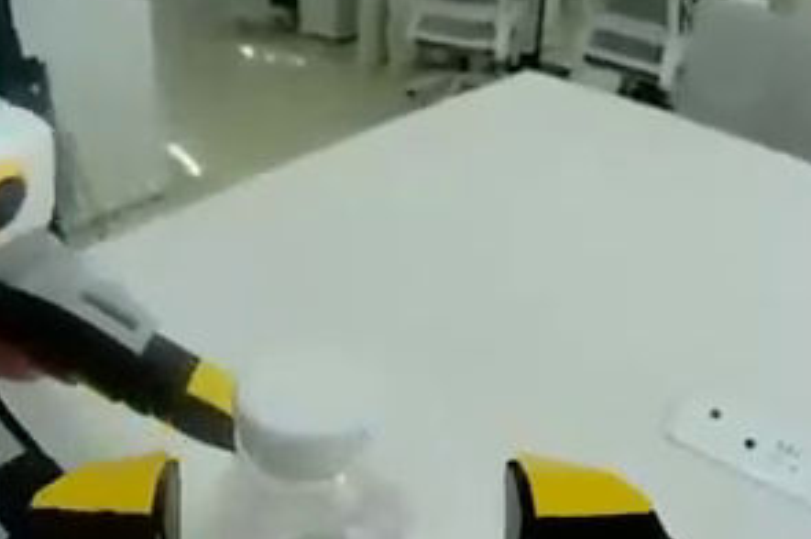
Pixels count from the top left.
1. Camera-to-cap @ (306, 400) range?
Approximately 0.120 m
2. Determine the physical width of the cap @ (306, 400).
Approximately 0.030 m
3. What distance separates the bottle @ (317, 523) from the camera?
Approximately 0.126 m
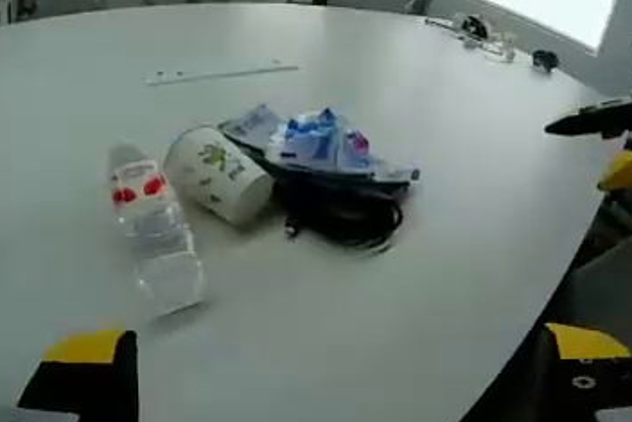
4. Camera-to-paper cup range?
Approximately 0.303 m
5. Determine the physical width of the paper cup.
Approximately 0.057 m
